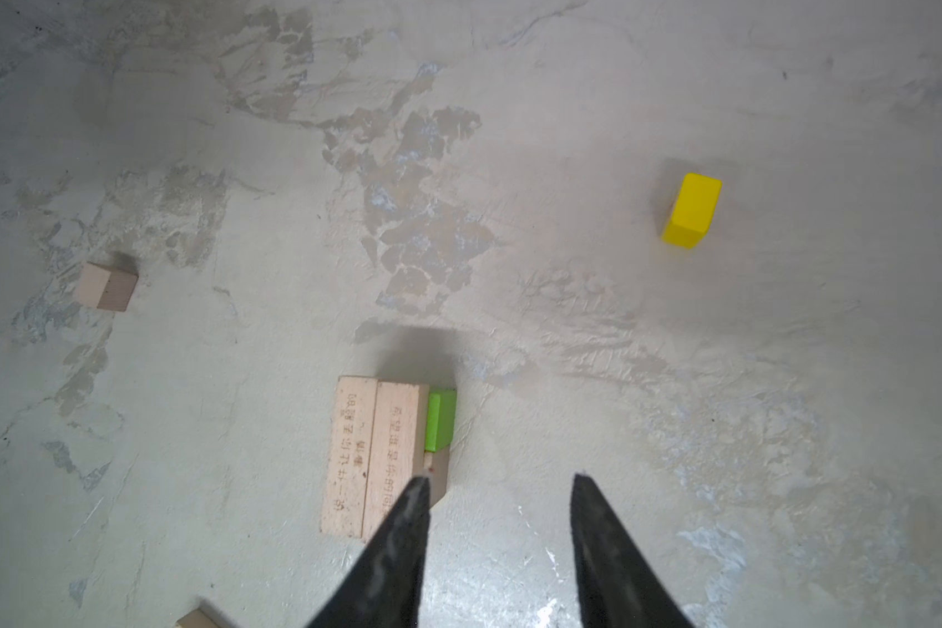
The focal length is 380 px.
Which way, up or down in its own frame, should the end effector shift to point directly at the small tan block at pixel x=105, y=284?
To aim directly at the small tan block at pixel x=105, y=284, the end effector must shift, in its own frame, down.
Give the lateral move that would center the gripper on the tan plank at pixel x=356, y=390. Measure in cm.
Something like 7.6 cm to the left.
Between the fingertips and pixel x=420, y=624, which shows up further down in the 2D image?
In the 2D image, pixel x=420, y=624 appears further down.
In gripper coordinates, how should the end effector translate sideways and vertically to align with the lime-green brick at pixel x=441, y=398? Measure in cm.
The gripper should go 3.1 cm to the left and 6.0 cm down.
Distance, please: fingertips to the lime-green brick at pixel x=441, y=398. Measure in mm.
It measures 123 mm.
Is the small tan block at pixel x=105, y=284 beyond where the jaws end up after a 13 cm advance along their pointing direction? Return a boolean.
true
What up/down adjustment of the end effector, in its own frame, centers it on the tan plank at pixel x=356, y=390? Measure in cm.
The gripper's vertical error to the tan plank at pixel x=356, y=390, expressed in its own frame, is 5.0 cm down.
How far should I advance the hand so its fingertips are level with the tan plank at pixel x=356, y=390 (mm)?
Approximately 98 mm.
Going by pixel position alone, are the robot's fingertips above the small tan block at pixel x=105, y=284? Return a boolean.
False.
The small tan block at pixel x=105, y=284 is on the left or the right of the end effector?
Looks like left.
